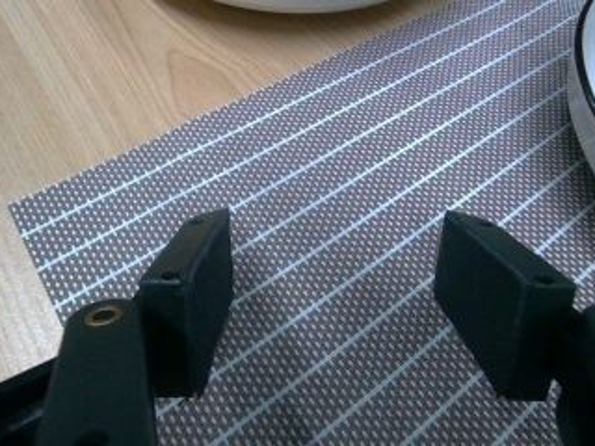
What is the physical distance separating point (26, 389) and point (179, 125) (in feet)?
0.32

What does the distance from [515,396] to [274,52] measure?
140 mm

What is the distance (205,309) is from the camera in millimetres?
73

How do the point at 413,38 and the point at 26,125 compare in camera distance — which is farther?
the point at 413,38

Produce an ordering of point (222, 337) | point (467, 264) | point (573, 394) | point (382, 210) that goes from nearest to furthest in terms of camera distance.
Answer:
point (573, 394)
point (467, 264)
point (222, 337)
point (382, 210)

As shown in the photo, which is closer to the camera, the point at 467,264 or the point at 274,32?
the point at 467,264

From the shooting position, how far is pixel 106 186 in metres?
0.12

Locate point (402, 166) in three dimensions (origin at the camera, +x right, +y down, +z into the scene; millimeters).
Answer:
(35, -19, 133)

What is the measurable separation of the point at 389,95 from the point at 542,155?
0.185 feet

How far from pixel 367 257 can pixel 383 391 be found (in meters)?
0.04

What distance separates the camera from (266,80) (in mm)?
150

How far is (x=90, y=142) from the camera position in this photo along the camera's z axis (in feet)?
0.43

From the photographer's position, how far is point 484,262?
0.08 meters

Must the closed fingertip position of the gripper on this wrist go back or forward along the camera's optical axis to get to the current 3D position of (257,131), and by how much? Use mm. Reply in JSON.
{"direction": "forward", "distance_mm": 25}

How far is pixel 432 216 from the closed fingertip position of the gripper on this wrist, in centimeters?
3.6

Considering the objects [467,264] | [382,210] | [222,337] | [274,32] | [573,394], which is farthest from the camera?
[274,32]

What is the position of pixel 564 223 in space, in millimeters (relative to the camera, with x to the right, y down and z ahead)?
(83, 0, 125)

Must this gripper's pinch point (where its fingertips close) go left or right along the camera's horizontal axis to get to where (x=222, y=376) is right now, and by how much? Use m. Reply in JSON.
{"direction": "left", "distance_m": 0.026}

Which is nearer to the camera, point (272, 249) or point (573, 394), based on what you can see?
point (573, 394)

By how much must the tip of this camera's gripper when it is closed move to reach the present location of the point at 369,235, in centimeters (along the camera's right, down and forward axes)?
(1.3, -0.3, 0.7)

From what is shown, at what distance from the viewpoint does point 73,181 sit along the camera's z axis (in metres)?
0.12

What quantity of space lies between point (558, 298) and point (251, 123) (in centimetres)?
10.5

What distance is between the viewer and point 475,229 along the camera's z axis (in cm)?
8.2

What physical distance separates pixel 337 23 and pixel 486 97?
0.07 m

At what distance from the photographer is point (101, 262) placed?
0.11 meters

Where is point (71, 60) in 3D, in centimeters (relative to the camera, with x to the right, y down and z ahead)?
(-8.5, -6.1, 15.1)

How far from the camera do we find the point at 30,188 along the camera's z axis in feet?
0.40
